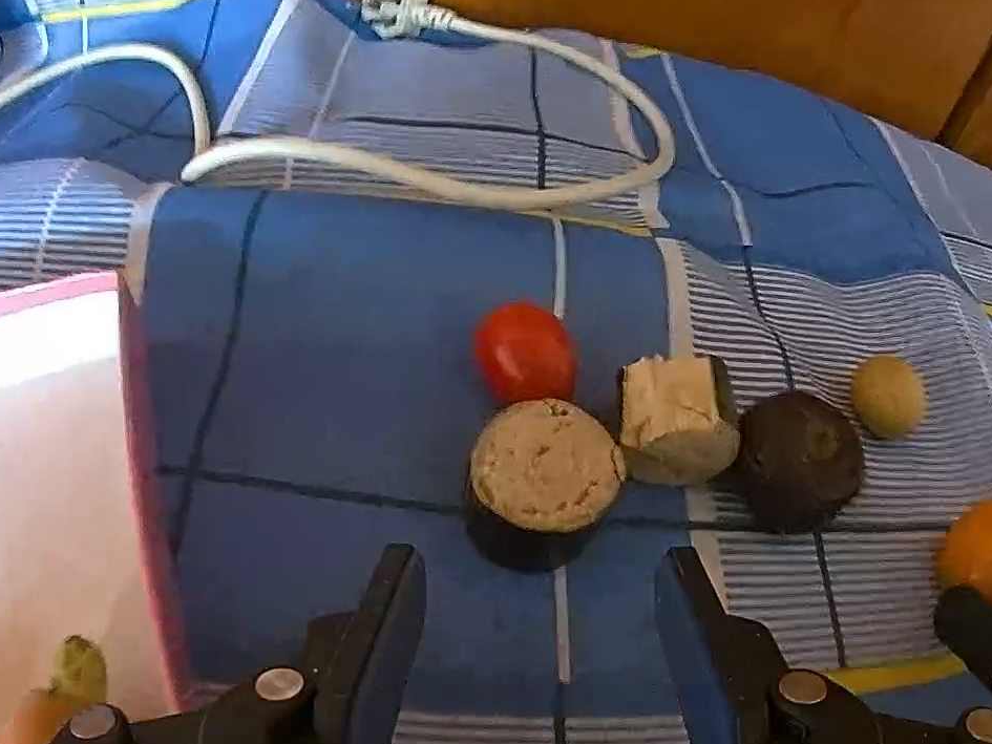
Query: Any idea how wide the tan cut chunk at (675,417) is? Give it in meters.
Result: 0.028 m
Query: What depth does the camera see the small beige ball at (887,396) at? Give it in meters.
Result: 0.185 m
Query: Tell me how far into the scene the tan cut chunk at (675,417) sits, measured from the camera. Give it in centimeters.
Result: 15.4 cm
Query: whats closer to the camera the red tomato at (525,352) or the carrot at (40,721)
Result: the carrot
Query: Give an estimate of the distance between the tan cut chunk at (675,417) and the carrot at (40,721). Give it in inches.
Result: 6.1 in
